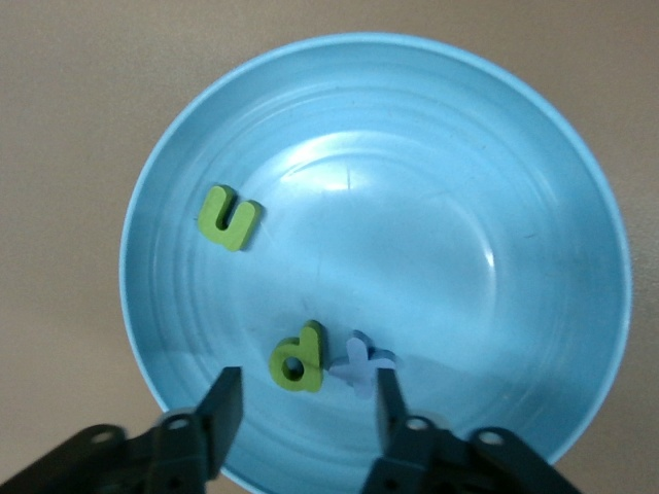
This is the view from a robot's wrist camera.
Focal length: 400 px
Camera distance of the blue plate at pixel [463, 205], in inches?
It's roughly 6.5 inches from the lens.
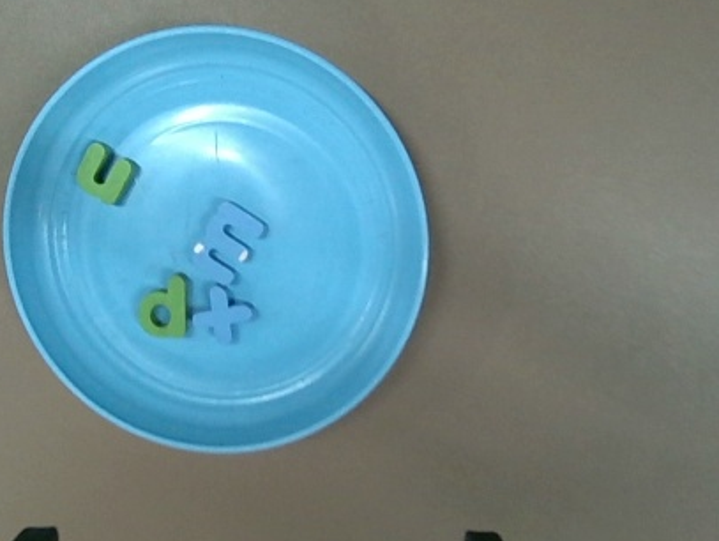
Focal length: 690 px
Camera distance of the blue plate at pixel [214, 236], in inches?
It's roughly 12.9 inches from the lens.
